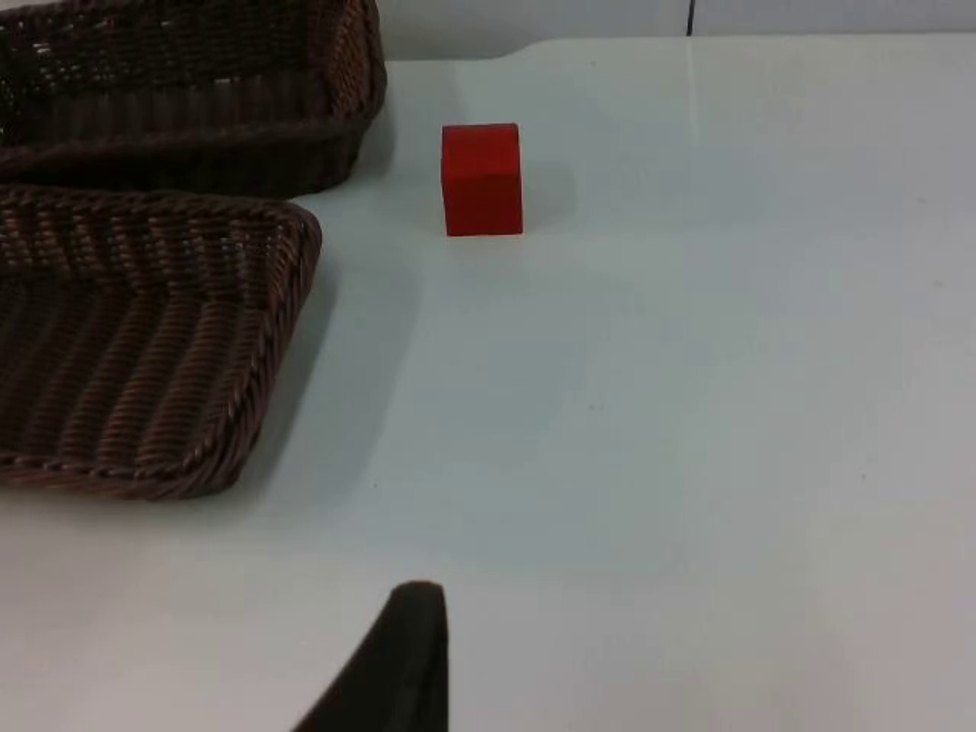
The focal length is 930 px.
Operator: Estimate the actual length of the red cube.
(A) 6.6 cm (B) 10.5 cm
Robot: (A) 6.6 cm
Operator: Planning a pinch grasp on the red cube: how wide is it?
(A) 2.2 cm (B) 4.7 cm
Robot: (B) 4.7 cm
